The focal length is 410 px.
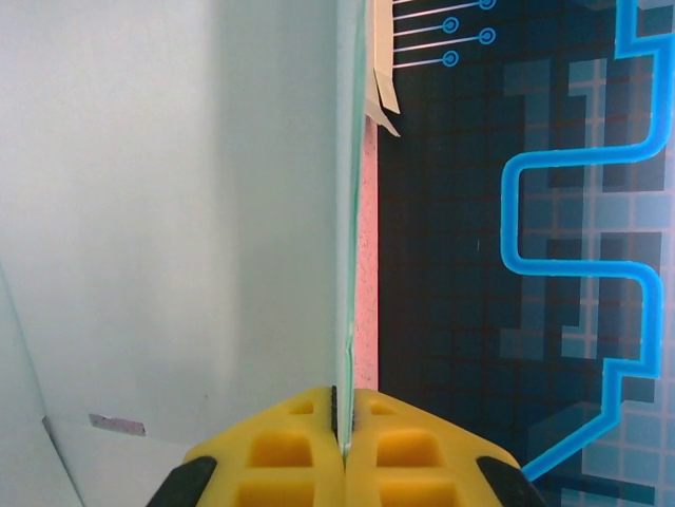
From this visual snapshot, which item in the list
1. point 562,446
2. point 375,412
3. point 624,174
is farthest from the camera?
point 562,446

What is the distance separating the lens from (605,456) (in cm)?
43.9

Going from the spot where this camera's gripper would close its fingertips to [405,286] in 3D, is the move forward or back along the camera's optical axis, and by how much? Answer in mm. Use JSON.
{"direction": "forward", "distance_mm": 409}

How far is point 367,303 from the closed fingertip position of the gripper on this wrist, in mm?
385

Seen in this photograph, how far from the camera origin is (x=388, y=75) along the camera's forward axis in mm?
468

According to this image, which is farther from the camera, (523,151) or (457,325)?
(457,325)

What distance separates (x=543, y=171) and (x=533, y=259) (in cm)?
9.5

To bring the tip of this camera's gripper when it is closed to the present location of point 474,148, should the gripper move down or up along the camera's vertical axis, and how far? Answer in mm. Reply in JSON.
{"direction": "up", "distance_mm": 158}

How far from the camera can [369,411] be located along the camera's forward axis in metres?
0.079

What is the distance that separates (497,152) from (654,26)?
179 mm

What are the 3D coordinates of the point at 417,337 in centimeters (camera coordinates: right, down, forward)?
(9.5, 9.7, 50.2)

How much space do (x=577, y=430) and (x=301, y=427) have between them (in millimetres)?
488

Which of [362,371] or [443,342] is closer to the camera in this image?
[362,371]

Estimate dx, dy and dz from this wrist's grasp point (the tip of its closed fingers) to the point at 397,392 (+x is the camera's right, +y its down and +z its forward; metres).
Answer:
(0.071, 0.134, 0.424)

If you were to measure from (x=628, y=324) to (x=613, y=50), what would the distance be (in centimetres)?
27.9

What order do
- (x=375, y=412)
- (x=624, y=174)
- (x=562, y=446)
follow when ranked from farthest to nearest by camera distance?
(x=562, y=446)
(x=624, y=174)
(x=375, y=412)

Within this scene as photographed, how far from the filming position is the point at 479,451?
63 mm

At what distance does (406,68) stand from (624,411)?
1.463ft

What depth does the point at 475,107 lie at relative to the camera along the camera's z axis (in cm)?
46.0

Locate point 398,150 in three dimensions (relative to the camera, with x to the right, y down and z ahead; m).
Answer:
(0.070, -0.128, 0.493)

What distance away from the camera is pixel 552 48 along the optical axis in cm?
42.9

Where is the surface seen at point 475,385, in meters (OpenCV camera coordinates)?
(0.160, 0.149, 0.482)

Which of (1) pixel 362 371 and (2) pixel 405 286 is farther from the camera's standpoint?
(2) pixel 405 286

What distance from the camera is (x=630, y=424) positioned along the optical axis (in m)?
0.429

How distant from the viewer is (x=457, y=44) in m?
0.461

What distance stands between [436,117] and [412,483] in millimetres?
472

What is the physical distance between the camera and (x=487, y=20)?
448 millimetres
